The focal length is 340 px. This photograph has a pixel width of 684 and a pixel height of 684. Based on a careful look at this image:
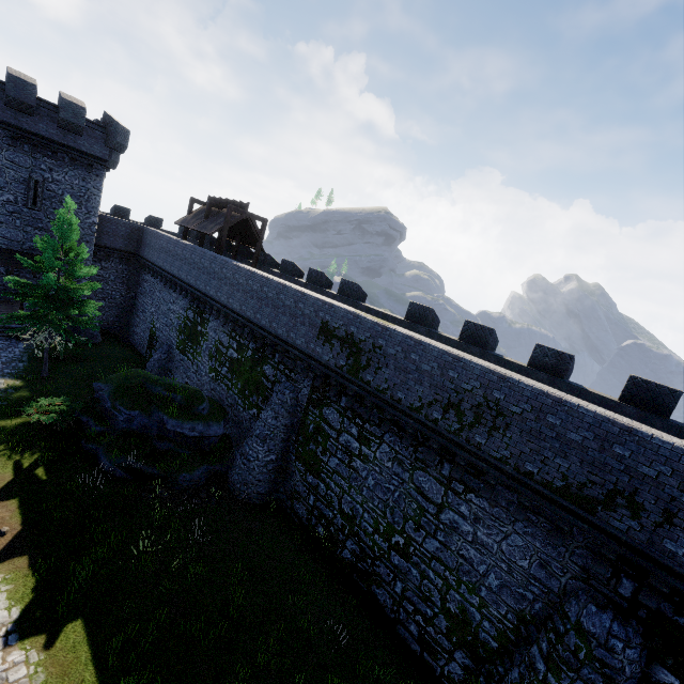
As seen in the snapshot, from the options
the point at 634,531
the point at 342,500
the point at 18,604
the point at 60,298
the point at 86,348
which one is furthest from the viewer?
the point at 86,348

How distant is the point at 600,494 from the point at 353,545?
9314 millimetres

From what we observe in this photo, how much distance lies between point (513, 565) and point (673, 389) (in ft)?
24.4

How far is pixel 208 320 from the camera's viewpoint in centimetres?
2278

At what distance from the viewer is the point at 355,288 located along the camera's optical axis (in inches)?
767

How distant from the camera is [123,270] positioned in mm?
31375

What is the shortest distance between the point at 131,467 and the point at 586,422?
693 inches

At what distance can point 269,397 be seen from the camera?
18.1 meters

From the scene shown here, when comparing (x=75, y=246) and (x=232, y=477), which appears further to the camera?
(x=75, y=246)

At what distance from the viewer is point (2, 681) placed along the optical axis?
26.8 feet

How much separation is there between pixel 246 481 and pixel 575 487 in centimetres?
1335

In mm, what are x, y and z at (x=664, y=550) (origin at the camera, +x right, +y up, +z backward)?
(7217, -4680, -7660)

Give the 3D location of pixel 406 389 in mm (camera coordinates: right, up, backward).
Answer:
(2298, -1690, -12156)

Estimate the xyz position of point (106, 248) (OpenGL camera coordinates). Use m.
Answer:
(-20.36, 8.08, -29.55)

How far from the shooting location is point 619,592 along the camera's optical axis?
850 cm

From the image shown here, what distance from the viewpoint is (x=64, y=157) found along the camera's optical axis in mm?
23922

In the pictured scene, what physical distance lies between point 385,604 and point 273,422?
854 cm

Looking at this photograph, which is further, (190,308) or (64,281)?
(190,308)

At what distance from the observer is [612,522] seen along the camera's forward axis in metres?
8.27

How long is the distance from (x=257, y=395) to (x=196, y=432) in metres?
3.54

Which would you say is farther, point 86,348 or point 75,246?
point 86,348

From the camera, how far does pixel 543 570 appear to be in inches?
377

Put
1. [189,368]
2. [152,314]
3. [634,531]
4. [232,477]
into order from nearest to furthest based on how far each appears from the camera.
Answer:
[634,531] → [232,477] → [189,368] → [152,314]
